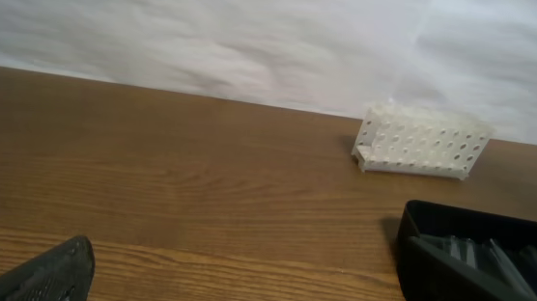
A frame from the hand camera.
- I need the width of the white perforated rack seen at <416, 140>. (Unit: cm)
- 10.1 centimetres
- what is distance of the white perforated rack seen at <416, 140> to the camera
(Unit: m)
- 0.458 metres
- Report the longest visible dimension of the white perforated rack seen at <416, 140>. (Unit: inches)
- 7.3 inches
